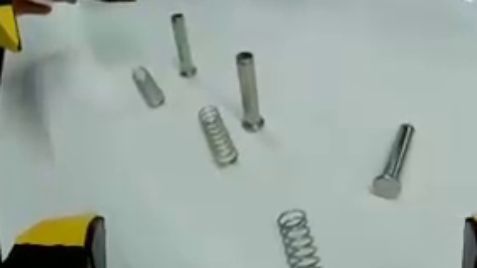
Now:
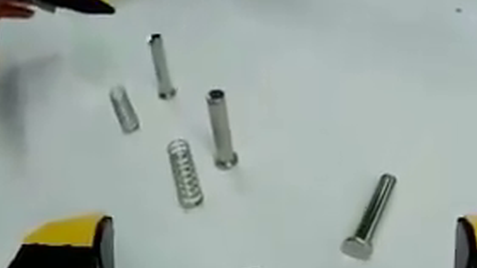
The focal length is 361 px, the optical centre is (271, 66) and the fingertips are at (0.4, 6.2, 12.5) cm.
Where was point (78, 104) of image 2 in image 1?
[100, 87]
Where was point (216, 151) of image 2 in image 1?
[244, 115]
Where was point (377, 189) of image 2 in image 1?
[397, 137]
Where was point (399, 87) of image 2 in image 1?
[407, 57]
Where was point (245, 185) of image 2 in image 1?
[273, 145]
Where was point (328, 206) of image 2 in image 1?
[352, 156]
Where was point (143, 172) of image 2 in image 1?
[173, 140]
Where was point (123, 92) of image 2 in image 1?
[145, 72]
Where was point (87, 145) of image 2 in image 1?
[112, 122]
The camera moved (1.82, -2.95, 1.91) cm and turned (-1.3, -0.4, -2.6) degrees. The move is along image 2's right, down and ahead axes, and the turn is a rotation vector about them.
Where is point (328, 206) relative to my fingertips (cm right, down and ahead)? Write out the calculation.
Match in image 1: (352, 156)
Lens distortion: too large to triangulate
Depth by eye: about 20.5 cm
Right of the camera: about 3.4 cm
Down from the camera: about 8.5 cm
Offset = (right, down, depth) - fingertips = (3.4, 8.5, 20.5) - (0.4, 6.2, 12.5) = (3.0, 2.3, 8.0) cm
If I closed now, would that point be between the fingertips? no
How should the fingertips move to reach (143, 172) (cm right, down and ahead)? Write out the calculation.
Match in image 1: (173, 140)
Lens distortion: too large to triangulate
Depth by eye: about 23.3 cm
Right of the camera: about -8.9 cm
Down from the camera: about 7.4 cm
Offset = (right, down, depth) - fingertips = (-8.9, 7.4, 23.3) - (0.4, 6.2, 12.5) = (-9.3, 1.2, 10.8) cm
If I closed now, would that point be between the fingertips? no
